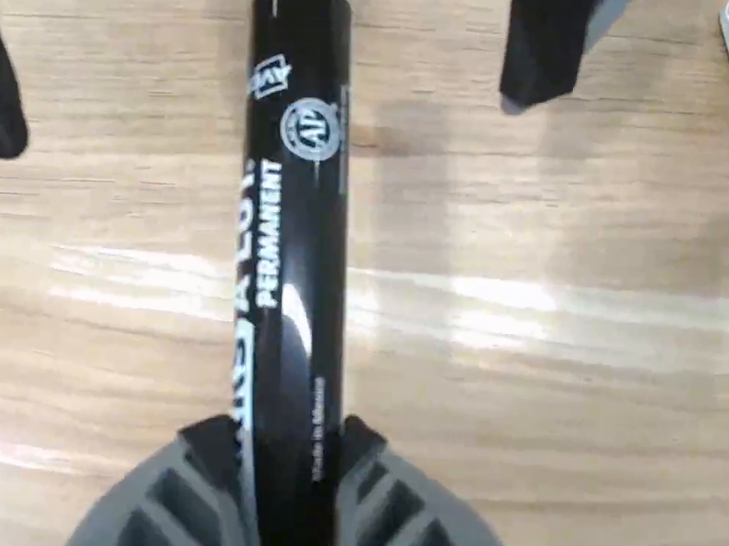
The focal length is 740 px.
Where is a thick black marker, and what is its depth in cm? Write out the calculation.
Position in the image: (290, 252)
Endpoints: (236, 319), (343, 321)
Apparent span = √((343 - 236)² + (321 - 319)²) = 107 px
Actual span ≈ 1.7 cm
Depth = focal length × actual span / apparent span = 740 × 1.7 / 107 = 11.8 cm
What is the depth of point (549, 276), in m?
0.214
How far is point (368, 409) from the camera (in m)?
0.203
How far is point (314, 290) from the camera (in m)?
0.116
